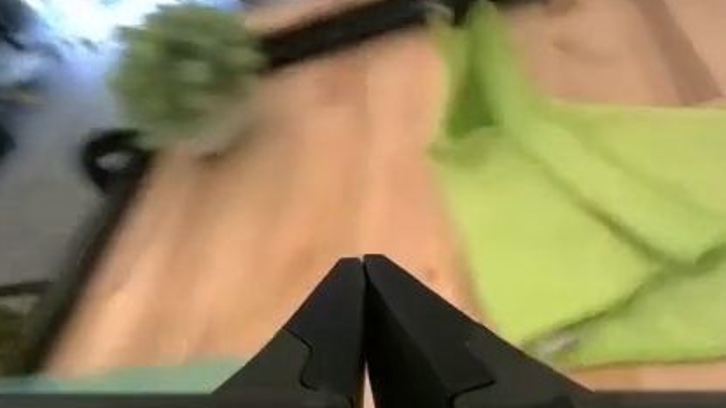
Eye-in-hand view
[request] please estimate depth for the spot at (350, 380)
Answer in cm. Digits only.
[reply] 6.2
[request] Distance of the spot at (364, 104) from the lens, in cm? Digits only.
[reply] 51.6
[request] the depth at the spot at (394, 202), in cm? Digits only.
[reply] 41.0
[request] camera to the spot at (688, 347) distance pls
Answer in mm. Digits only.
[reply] 273
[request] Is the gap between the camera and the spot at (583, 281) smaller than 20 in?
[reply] yep
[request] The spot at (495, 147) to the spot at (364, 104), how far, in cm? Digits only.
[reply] 14.8
